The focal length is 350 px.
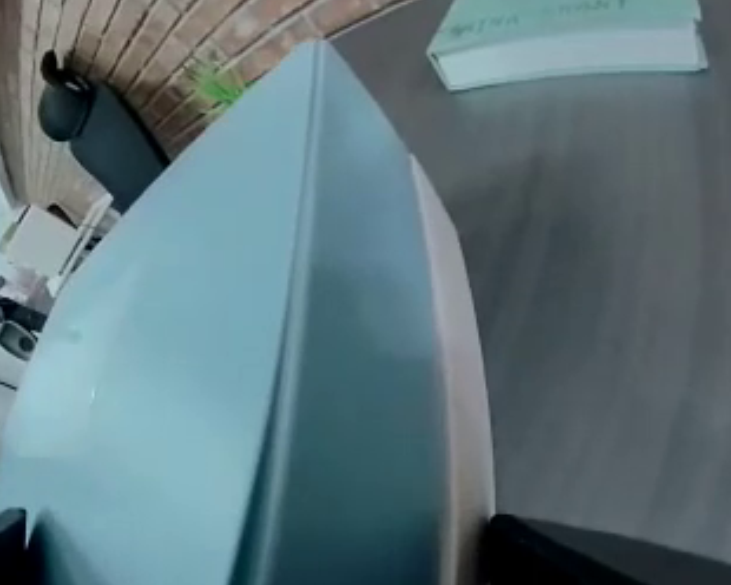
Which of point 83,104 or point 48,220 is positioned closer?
point 83,104

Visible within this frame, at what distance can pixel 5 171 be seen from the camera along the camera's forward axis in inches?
66.91

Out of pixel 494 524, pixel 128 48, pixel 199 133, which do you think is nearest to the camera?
pixel 494 524

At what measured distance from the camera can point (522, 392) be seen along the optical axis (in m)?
0.139

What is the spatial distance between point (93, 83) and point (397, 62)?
2.539ft

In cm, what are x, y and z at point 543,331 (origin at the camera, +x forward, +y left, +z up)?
(14.8, -7.3, -1.4)

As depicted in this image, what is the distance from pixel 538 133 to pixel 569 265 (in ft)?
0.302

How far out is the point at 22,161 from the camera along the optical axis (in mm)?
1540

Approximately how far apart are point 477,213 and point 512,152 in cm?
4.7

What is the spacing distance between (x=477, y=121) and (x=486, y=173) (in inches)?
2.04

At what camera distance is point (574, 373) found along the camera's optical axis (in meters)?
0.133

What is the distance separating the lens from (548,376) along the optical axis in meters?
0.138

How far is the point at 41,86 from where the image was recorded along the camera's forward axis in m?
0.794

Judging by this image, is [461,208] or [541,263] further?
[461,208]

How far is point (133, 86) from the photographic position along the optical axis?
733mm

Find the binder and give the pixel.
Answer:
(267, 376)

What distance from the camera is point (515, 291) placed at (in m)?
0.164

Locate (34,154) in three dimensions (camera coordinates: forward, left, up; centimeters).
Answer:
(137.9, 172.5, 87.1)
